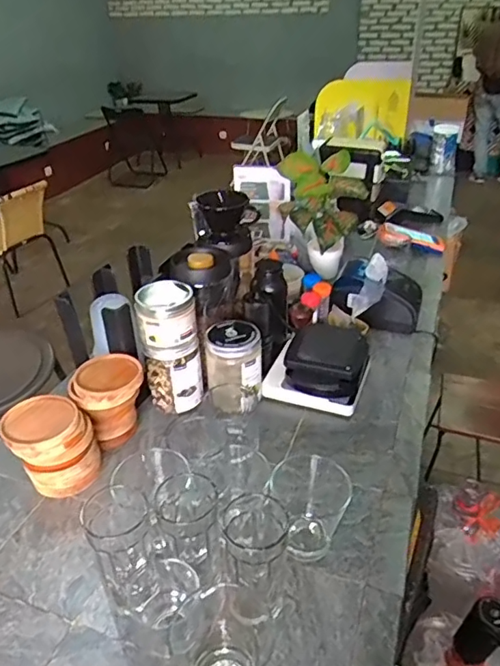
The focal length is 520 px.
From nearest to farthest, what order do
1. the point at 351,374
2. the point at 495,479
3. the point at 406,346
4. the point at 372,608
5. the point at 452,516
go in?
the point at 372,608 < the point at 351,374 < the point at 406,346 < the point at 452,516 < the point at 495,479

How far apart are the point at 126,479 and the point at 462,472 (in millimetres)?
1754

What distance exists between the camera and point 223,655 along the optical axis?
0.532m

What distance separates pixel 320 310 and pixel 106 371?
443mm

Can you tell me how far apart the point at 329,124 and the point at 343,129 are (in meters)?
0.068

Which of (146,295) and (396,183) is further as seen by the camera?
(396,183)

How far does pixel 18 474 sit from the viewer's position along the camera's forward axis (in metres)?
0.780

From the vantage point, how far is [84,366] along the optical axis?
0.793 m

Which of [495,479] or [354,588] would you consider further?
[495,479]

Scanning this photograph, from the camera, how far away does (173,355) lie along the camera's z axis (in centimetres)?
82.3

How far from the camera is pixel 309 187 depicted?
1137 millimetres

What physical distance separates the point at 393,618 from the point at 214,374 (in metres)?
0.435

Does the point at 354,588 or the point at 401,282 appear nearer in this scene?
the point at 354,588

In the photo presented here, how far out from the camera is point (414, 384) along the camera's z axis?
0.948 m

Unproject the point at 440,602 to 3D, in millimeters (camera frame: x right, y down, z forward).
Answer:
(474, 671, 1295)

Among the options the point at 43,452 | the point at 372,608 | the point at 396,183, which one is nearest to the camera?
the point at 372,608

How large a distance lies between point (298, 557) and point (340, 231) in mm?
727

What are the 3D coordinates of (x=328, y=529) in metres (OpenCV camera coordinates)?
(0.101, 0.252, 0.669)

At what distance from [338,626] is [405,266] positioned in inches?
36.77

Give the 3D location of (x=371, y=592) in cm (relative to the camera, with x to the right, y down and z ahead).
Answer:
(14.1, 30.2, 60.6)

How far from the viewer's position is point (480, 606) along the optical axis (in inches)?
36.28

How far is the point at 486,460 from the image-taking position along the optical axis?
2084mm

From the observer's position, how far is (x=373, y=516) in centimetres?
69.8
